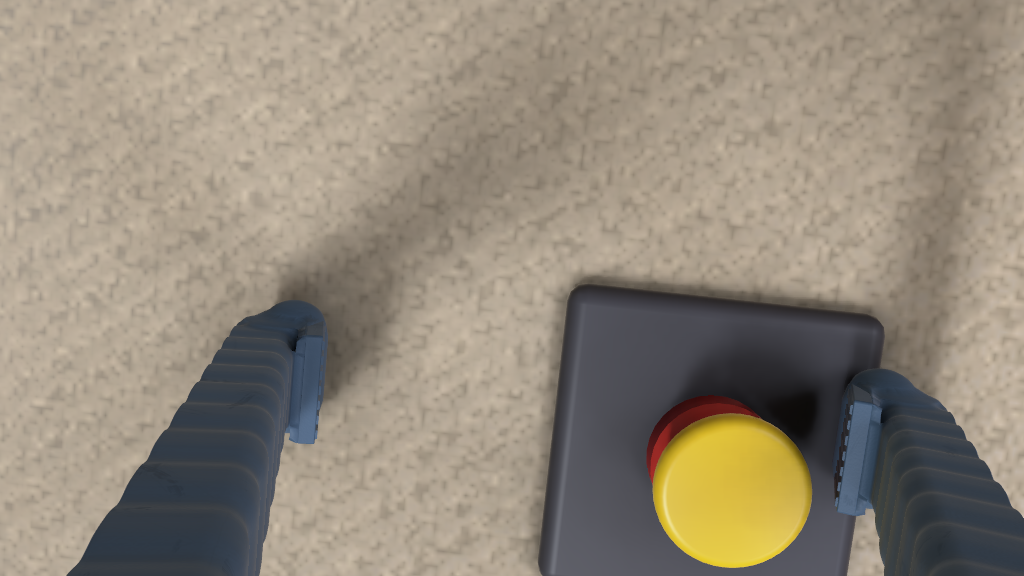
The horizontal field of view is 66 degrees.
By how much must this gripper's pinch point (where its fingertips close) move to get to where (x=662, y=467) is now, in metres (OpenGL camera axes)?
(0.025, -0.019, 0.041)

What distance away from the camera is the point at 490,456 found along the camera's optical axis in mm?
312

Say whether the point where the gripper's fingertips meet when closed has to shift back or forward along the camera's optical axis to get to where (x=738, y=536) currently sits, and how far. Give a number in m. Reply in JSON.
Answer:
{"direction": "back", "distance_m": 0.041}

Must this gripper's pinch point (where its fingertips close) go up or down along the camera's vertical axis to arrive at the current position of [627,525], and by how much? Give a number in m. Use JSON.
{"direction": "down", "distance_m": 0.051}

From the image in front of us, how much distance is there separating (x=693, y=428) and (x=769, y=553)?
48 millimetres

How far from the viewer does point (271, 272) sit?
308mm

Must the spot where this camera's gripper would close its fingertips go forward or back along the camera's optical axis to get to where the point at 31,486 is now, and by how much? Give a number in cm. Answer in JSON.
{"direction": "forward", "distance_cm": 2.3}

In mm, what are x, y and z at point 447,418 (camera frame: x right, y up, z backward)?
(-26, -52, -311)

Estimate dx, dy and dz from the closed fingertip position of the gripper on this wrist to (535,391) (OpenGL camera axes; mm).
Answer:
(-15, 0, -9)

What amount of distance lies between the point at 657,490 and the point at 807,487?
4.9cm

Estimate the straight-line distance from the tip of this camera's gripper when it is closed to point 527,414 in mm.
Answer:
23

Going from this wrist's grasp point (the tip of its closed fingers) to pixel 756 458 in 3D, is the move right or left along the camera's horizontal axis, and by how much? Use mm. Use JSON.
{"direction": "right", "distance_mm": 55}

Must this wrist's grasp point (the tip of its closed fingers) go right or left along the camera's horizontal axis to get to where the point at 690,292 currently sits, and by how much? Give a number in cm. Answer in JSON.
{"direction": "right", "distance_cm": 4.4}

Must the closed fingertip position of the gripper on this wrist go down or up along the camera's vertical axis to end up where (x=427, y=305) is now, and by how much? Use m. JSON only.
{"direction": "up", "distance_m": 0.034}

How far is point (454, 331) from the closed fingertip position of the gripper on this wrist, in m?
0.053

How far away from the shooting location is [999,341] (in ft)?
0.977

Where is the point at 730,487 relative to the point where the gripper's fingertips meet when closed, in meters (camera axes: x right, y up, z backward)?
(0.047, -0.025, 0.043)

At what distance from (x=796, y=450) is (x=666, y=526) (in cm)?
4.9

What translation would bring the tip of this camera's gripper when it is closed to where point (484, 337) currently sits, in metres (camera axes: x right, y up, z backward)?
(-0.035, 0.021, -0.008)

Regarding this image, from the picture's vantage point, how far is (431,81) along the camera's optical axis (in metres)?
0.297
